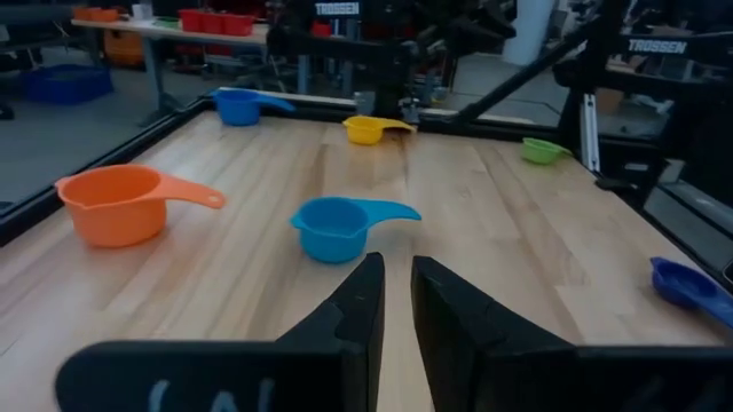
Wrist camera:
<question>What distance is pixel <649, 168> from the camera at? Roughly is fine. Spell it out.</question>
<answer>Seventy-six centimetres.</answer>
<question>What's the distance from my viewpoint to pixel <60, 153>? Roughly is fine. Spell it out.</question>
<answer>Two hundred thirty-six centimetres.</answer>
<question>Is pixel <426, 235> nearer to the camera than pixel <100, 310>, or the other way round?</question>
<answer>Pixel <100, 310>.</answer>
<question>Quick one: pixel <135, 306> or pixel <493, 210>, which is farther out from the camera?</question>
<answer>Pixel <493, 210>.</answer>
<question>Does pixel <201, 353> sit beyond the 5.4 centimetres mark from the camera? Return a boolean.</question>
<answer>False</answer>
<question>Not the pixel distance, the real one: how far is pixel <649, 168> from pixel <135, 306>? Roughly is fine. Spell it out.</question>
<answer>Ninety-one centimetres.</answer>
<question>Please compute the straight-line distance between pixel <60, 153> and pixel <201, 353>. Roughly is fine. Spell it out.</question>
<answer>Three hundred seven centimetres.</answer>
